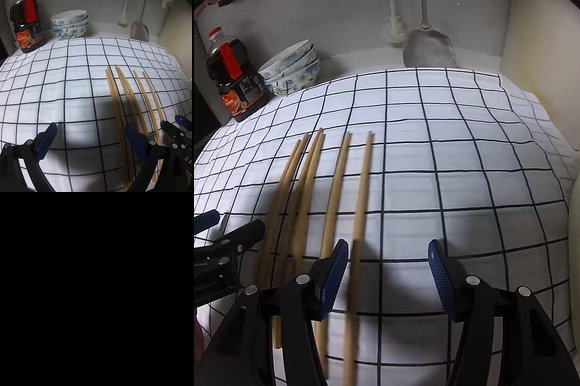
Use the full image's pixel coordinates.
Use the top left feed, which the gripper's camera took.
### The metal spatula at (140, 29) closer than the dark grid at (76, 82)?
no

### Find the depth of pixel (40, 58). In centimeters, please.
Pixel (40, 58) appears at a camera distance of 18.7 cm.

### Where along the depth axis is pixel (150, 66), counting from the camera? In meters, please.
Pixel (150, 66) is at a depth of 0.217 m.

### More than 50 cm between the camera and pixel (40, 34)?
no

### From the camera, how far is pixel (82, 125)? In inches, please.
From where the picture was taken, pixel (82, 125) is about 4.8 in away.

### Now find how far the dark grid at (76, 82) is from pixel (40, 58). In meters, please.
The distance from pixel (40, 58) to the dark grid at (76, 82) is 0.132 m.

